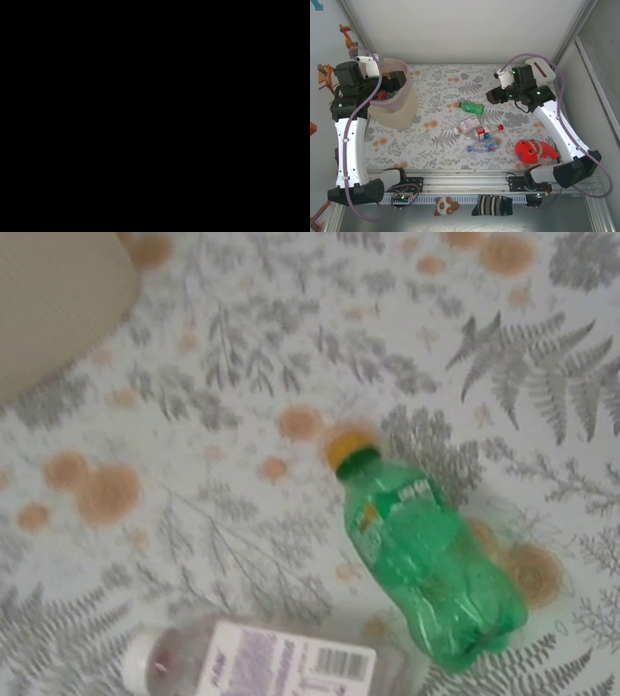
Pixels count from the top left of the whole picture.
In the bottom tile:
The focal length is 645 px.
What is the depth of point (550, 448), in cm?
42.0
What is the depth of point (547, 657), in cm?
36.9
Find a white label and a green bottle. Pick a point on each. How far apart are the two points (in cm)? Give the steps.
White label: pixel (266, 683), depth ≈ 34.3 cm
Green bottle: pixel (431, 561), depth ≈ 34.3 cm
Gap in the image plane ≈ 11.0 cm
Depth gap = 34.3 − 34.3 = 0.0 cm
Straight-line distance = √(gap in the image plane² + depth gap²) = √(11.0² + 0.0²) = 11.0 cm
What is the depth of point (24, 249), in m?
0.41
